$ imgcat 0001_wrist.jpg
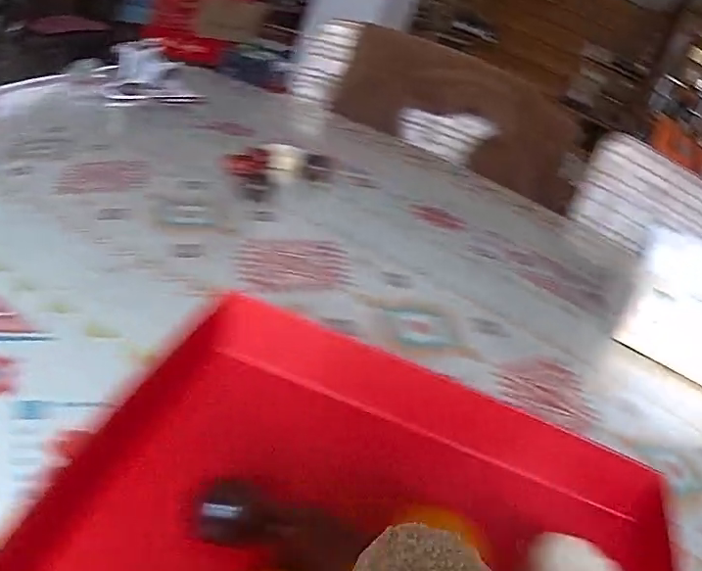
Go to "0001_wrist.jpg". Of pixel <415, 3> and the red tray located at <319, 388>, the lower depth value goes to the red tray located at <319, 388>.
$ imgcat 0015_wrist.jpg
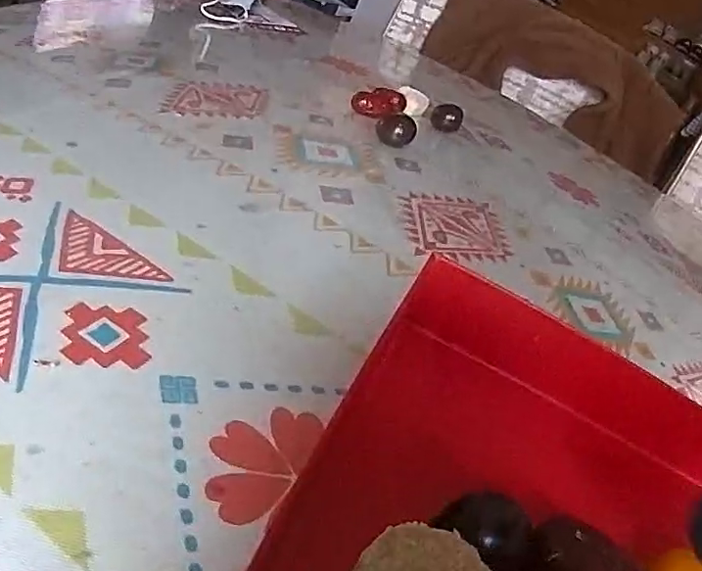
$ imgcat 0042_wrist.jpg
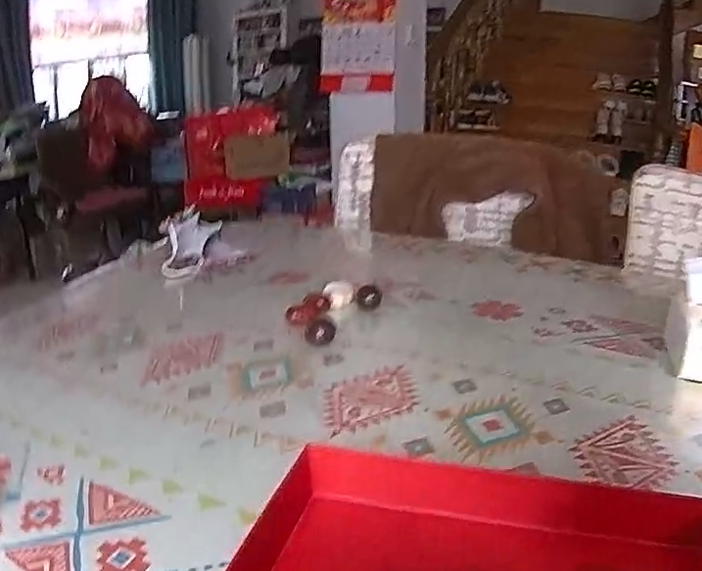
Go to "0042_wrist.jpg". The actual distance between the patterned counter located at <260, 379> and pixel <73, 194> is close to 3.30 meters.
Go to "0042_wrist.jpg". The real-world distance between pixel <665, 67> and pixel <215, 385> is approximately 3.09 meters.
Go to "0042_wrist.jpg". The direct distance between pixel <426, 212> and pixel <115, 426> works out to 0.72 meters.
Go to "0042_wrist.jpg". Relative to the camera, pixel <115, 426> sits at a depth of 0.41 meters.
